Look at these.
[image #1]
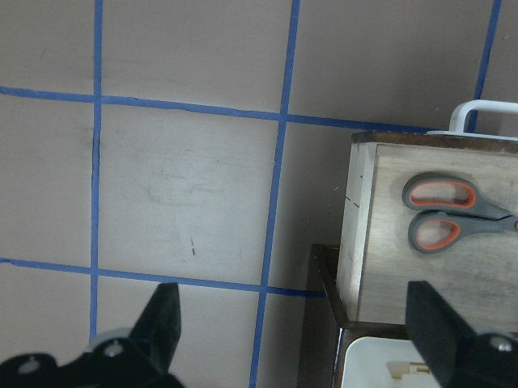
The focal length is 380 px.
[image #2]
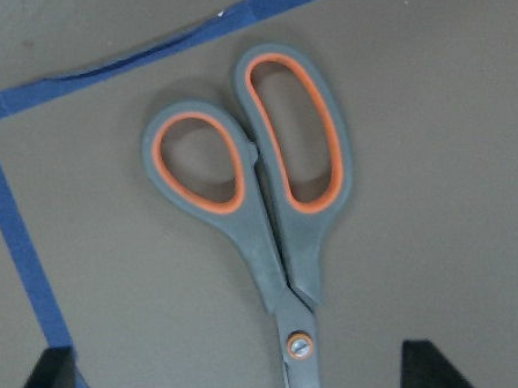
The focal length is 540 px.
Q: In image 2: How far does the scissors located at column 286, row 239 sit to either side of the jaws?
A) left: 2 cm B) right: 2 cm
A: B
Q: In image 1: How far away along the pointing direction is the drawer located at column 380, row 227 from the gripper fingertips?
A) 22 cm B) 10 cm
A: A
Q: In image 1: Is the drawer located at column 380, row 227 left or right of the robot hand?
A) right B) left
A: A
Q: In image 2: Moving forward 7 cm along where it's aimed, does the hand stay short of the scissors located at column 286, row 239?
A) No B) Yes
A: A
